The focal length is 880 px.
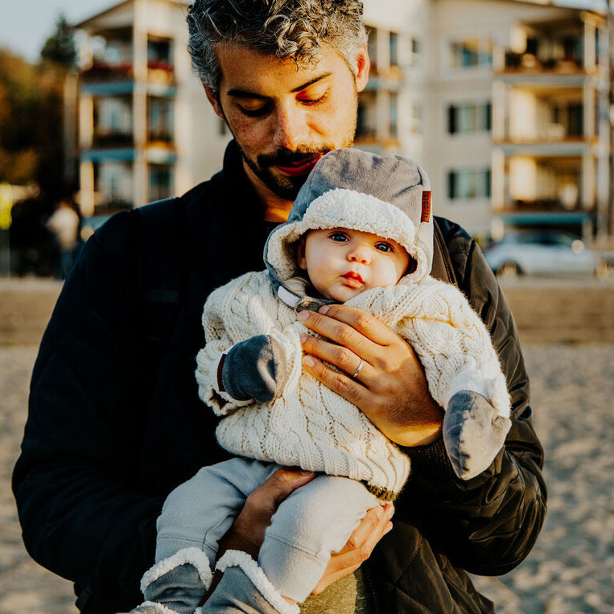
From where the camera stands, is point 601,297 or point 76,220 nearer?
point 601,297

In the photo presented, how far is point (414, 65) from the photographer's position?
43.1m

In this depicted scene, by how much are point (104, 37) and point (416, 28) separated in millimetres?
15408

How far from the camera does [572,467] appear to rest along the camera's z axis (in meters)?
7.48

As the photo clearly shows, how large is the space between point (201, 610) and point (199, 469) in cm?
33

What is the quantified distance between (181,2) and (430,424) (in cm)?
246

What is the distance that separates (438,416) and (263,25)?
3.35ft

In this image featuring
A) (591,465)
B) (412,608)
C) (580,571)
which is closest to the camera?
(412,608)

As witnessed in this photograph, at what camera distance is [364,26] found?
7.94ft

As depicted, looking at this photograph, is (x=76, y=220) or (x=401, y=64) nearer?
(x=76, y=220)

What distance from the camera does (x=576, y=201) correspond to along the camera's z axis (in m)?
41.9

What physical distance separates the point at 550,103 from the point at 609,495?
39574 mm

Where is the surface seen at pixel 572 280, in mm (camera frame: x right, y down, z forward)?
(8735, -873, 28874)

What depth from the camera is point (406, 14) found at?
42300 millimetres

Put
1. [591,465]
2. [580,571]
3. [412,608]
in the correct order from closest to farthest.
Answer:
[412,608] → [580,571] → [591,465]

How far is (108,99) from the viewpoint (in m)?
43.1

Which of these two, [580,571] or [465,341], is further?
[580,571]

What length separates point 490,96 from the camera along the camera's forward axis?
41678 millimetres

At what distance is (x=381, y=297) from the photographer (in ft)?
6.72

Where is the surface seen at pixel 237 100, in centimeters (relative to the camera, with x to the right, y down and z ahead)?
(-18, -54, 230)

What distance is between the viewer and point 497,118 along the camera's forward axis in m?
41.5

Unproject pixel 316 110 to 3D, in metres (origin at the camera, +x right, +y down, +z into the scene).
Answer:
(0.03, -0.51, 2.28)

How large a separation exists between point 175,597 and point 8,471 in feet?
19.7
